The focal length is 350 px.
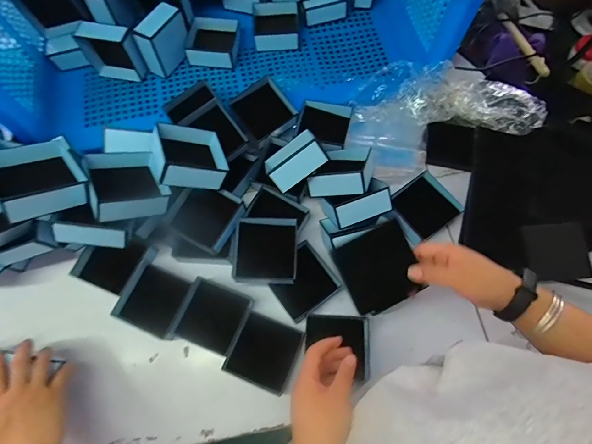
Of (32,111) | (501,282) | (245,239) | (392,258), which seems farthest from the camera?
(32,111)

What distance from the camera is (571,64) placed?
78.7 cm

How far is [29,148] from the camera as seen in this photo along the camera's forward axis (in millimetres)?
494

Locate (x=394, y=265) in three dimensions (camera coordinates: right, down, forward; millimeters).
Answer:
(127, 56, 448)

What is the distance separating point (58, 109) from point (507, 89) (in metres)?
0.893

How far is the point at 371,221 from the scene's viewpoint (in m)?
0.572

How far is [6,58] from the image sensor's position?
0.620 m

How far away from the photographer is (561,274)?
0.579 metres

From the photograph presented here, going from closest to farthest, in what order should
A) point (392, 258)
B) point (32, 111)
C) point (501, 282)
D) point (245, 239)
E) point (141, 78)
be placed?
point (501, 282) < point (392, 258) < point (245, 239) < point (32, 111) < point (141, 78)

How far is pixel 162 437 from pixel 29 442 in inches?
7.25

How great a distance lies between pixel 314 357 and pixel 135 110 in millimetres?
609

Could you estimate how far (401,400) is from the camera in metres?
0.302

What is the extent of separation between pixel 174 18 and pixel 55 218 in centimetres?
44.9

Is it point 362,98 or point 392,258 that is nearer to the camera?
point 392,258

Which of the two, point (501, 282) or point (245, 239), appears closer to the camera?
point (501, 282)

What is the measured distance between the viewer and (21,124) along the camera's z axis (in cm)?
61.3

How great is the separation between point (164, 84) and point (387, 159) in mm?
491

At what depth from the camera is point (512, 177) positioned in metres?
0.710

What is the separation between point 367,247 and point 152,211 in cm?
31.8

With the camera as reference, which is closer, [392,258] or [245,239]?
[392,258]

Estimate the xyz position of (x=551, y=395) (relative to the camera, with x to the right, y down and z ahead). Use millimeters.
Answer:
(164, 112, 224)

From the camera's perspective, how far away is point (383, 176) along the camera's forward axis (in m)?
0.680

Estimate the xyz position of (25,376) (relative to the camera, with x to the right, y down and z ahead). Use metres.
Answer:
(-0.362, 0.207, 0.467)
